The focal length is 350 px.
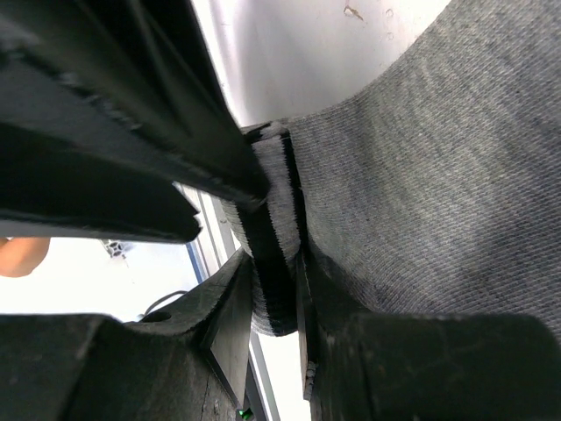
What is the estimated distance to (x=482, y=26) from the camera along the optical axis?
67 millimetres

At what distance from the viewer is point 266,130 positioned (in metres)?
0.113

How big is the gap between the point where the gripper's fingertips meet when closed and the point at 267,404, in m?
0.231

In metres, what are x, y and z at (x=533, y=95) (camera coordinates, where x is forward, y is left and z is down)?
(0.065, -0.047, -0.022)

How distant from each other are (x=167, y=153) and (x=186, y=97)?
0.020 meters

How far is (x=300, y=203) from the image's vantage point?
123 mm

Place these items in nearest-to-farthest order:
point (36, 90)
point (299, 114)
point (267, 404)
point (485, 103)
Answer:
point (36, 90), point (485, 103), point (299, 114), point (267, 404)

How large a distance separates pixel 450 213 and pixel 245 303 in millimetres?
69

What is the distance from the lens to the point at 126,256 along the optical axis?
0.686 meters

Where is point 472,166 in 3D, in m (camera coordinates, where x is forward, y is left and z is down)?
(0.078, -0.042, -0.010)

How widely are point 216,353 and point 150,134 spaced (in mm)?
46

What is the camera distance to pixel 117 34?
7.1 centimetres

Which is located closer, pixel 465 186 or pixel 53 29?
pixel 53 29

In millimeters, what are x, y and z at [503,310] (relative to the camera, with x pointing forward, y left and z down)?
(81, -51, 24)

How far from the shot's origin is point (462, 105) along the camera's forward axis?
7.5cm

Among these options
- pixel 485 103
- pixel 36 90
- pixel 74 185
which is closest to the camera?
pixel 36 90

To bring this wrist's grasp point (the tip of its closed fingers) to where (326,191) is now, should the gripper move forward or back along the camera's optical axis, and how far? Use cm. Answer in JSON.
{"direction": "back", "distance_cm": 3.7}

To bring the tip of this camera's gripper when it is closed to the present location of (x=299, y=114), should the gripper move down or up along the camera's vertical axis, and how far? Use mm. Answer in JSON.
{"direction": "up", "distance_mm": 52}

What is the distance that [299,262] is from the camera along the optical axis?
12.1cm

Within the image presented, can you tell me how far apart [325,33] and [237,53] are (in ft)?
0.166

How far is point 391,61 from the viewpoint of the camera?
0.289 ft

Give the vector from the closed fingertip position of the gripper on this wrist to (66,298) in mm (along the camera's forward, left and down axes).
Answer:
(623, 496, 185)

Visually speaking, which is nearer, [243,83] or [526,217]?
[526,217]

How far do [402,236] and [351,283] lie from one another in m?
0.029

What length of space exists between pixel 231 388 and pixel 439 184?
0.074 meters

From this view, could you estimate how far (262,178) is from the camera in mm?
106

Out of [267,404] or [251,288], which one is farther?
[267,404]
